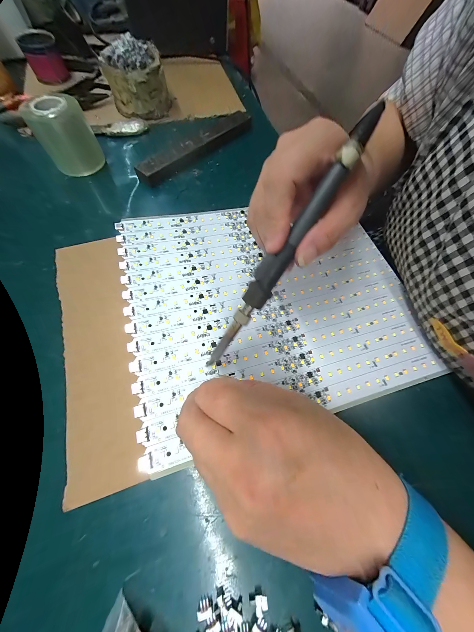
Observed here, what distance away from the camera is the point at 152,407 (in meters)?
0.16

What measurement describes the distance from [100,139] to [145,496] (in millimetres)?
464

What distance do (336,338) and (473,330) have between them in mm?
92

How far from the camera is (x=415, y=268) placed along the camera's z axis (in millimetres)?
194

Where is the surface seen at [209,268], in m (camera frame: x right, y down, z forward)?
(-0.029, -0.051, 0.223)

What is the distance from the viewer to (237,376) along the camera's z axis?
18.1 cm

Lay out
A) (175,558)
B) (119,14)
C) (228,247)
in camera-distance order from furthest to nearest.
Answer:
(119,14) → (228,247) → (175,558)

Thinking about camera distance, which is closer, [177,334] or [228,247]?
[177,334]

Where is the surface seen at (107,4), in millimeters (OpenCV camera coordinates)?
(-250, -603, 405)

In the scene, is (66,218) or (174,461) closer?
(174,461)

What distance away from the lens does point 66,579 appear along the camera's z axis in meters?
0.14

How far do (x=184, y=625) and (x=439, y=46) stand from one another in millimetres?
491

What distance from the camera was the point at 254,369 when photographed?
184 millimetres

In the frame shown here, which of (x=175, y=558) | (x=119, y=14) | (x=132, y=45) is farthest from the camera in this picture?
(x=119, y=14)

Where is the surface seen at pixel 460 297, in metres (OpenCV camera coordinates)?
(0.163, -0.014, 0.152)

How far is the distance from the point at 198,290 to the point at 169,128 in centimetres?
31.5

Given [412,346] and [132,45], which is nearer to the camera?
[412,346]

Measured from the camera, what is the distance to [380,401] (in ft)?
0.60

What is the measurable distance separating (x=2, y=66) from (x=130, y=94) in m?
0.21

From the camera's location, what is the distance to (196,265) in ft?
0.73

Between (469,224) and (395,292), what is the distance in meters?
0.09

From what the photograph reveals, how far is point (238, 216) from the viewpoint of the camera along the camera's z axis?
25.9 centimetres

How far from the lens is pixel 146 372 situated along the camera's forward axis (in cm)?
17.3
